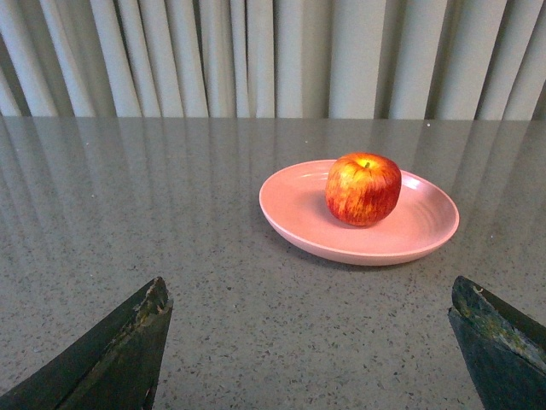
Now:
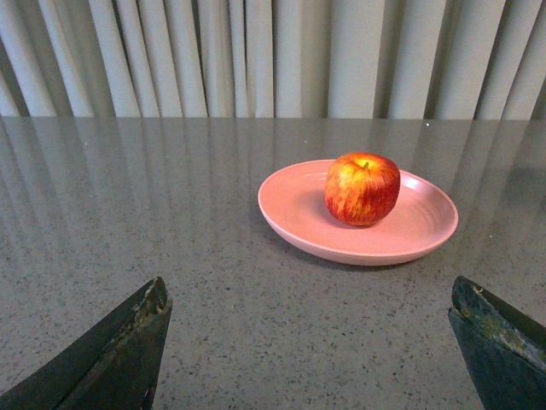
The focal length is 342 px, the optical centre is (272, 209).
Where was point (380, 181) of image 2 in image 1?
[381, 181]
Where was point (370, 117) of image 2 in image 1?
[371, 117]
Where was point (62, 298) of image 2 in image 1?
[64, 297]
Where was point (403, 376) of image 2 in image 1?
[404, 375]
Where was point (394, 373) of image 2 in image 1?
[395, 373]
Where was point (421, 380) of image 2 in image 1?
[422, 380]
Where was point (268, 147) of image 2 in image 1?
[269, 147]
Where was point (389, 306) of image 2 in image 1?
[390, 306]
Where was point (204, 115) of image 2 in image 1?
[205, 115]
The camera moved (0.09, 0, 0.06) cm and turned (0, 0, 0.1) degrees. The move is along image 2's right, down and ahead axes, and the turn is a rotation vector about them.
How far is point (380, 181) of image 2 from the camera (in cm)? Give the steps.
Same point in image 1: (381, 181)
Lens distortion: small
With the camera's turn undone = (381, 181) rotated by (0, 0, -0.1) degrees = (381, 181)
Disparity in x = 381 - 380 = 1 px, too small to triangulate
Depth ≈ 30.3 cm
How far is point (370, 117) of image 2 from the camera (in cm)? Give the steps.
Same point in image 1: (371, 117)
Lens distortion: small
With the camera's turn undone = (371, 117) rotated by (0, 0, -0.1) degrees = (371, 117)
Disparity in x = 371 - 370 = 1 px, too small to triangulate
Depth ≈ 71.8 cm
